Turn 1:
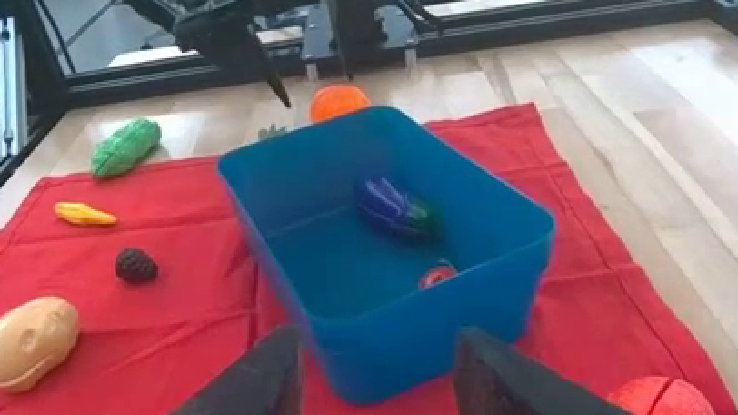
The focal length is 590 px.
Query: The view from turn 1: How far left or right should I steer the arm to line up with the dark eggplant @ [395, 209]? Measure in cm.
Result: 3.6 cm to the right or so.
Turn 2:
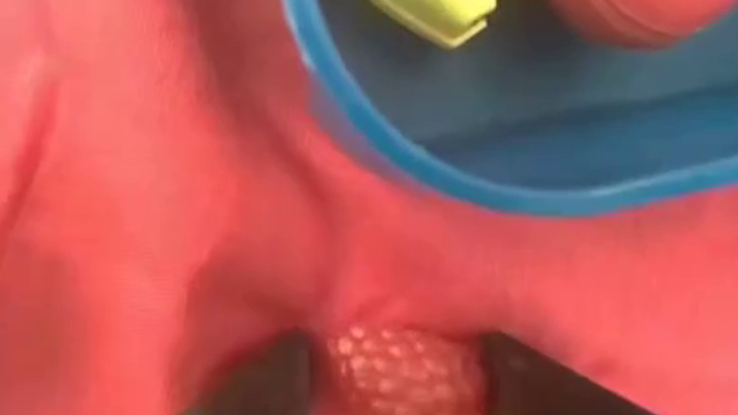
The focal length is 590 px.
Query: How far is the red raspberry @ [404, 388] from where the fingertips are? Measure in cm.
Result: Around 1.0 cm to the red raspberry @ [404, 388].
